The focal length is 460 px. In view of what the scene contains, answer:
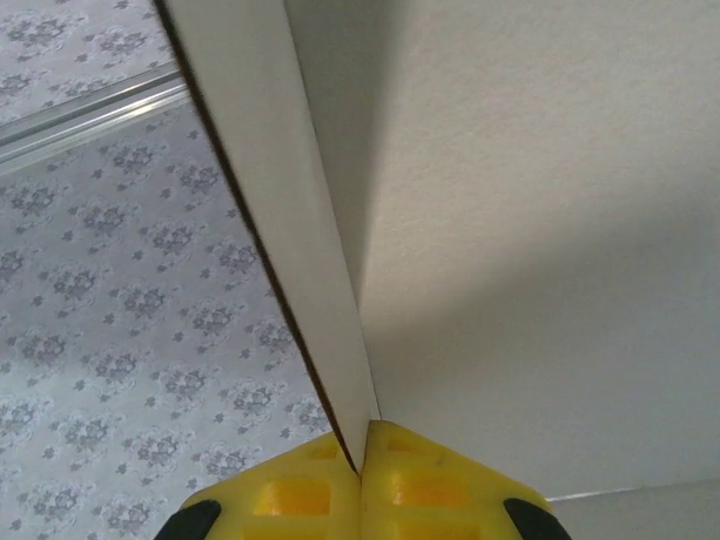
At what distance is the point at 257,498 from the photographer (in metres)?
0.07

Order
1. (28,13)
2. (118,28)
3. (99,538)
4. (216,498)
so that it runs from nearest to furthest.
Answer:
1. (216,498)
2. (28,13)
3. (118,28)
4. (99,538)

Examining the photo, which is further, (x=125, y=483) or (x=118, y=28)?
(x=125, y=483)

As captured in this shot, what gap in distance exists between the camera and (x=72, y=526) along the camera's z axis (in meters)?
0.54

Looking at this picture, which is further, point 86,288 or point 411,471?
point 86,288

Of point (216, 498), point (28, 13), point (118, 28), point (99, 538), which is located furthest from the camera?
point (99, 538)

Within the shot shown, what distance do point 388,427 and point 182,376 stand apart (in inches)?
21.58

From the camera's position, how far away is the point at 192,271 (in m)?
0.59

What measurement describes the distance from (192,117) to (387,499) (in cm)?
63.0

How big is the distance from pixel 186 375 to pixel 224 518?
56.4 cm

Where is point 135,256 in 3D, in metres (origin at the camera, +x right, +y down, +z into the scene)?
(-0.285, -0.017, 0.579)

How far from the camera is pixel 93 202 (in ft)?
1.89

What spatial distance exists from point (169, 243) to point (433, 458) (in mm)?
577

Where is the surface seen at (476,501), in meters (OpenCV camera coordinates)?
(0.016, 0.032, 0.063)

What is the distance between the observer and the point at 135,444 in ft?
1.83

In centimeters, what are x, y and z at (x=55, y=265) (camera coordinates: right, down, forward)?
(-37.8, -0.5, 56.2)

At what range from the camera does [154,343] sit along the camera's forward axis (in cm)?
57.3

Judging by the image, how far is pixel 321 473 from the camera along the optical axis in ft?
0.23

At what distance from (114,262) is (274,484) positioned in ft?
1.92

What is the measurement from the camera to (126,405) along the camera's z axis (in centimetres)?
56.1

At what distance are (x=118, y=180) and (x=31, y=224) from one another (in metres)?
0.12

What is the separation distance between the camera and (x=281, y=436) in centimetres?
58.9

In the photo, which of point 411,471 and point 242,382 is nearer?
point 411,471
